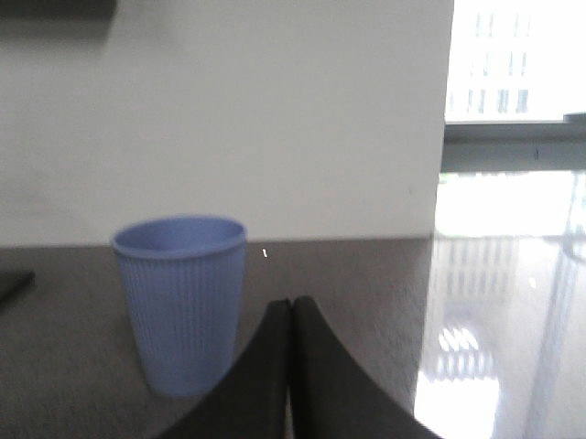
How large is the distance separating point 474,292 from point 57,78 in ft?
1.698

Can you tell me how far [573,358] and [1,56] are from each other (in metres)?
0.640

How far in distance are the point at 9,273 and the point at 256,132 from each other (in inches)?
12.11

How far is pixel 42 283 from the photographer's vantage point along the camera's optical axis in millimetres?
463

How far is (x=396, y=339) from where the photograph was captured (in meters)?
0.362

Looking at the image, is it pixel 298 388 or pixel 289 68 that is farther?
pixel 289 68

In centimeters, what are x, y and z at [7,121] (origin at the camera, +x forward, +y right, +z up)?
(53.2, -33.9, 10.5)

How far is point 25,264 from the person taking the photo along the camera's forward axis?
50.8cm

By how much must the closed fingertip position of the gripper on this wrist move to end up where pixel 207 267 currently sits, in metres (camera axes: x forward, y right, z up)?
(0.133, -0.050, 0.000)

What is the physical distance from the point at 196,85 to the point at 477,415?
1.448 ft

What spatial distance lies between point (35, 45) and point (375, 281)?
46.6 cm

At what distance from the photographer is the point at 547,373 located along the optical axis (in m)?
0.320

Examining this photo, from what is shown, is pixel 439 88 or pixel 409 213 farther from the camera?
pixel 409 213

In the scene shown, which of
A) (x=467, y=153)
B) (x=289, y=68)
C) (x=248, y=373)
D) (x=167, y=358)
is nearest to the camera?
(x=248, y=373)

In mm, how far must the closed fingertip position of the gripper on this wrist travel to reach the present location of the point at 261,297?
324

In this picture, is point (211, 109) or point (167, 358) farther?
point (211, 109)

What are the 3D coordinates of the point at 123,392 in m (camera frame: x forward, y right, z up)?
(0.295, -0.113, -0.119)

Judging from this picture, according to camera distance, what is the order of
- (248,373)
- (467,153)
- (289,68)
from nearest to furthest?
(248,373)
(289,68)
(467,153)

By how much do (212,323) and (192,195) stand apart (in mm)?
324

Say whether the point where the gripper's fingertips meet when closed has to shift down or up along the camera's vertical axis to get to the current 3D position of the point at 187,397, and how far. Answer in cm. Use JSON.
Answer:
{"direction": "down", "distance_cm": 8.6}

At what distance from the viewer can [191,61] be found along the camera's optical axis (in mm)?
527

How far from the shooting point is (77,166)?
1.804ft

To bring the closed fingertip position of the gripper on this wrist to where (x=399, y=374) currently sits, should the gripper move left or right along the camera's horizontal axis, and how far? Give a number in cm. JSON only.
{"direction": "right", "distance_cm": 7.2}

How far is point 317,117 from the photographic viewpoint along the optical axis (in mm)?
549

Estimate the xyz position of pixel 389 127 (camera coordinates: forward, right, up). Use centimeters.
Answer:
(55.6, 11.5, 10.2)

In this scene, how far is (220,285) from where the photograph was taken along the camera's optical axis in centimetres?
26.1

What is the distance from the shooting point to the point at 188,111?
0.544m
